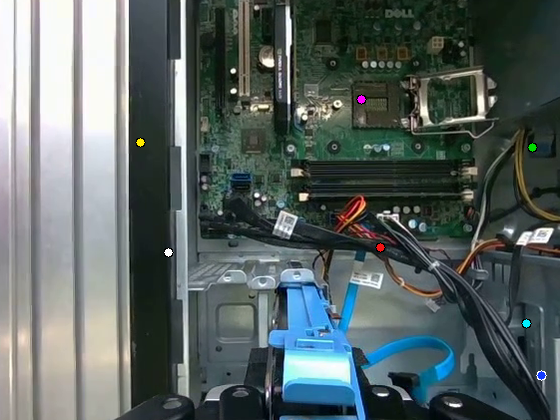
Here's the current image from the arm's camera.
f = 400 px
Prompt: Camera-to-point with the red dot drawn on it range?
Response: about 11.4 in

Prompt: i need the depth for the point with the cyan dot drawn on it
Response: about 13.6 in

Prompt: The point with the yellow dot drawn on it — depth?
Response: about 7.5 in

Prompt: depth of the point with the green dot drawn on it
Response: about 14.3 in

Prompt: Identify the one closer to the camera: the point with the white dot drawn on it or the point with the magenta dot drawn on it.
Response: the point with the white dot drawn on it

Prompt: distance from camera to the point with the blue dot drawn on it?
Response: about 10.3 in

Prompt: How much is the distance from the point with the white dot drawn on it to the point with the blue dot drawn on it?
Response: about 10.1 in

